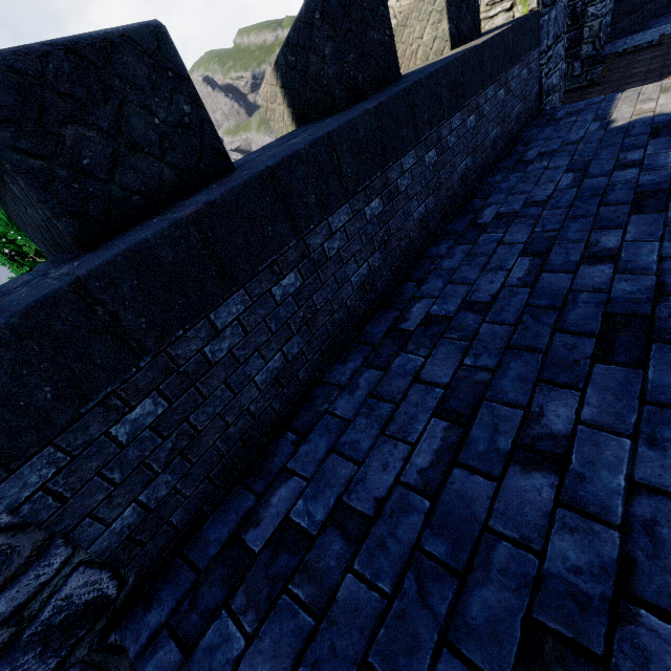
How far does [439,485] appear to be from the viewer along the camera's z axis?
6.50 feet

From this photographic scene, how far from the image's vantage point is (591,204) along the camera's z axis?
3672mm

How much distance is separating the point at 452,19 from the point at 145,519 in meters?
7.21

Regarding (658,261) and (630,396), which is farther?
(658,261)

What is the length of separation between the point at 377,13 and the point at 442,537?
16.9ft

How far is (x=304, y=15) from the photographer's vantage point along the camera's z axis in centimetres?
327

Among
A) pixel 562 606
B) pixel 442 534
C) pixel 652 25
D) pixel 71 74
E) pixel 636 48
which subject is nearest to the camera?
pixel 562 606

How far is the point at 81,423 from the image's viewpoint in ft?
5.61

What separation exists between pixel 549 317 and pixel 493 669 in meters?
2.25

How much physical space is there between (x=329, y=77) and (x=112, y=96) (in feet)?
7.53

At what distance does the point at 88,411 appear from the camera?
67.9 inches

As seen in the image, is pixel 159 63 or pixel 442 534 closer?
pixel 442 534

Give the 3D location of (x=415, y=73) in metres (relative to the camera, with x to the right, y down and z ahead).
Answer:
(0.98, -3.19, 4.09)

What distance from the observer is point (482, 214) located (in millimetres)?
4430

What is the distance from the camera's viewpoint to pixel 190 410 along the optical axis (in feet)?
7.04

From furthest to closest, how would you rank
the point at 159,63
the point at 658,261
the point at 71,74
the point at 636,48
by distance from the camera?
the point at 636,48, the point at 658,261, the point at 159,63, the point at 71,74

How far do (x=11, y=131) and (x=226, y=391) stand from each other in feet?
6.10

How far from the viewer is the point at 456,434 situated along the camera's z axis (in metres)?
2.19

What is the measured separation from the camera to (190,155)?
98.8 inches

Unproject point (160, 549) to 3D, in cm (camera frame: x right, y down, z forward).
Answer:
(-111, 137, 214)

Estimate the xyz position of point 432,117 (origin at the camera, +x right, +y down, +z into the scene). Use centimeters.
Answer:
(111, -249, 384)

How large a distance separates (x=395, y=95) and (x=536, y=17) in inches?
207

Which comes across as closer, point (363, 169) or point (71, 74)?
point (71, 74)
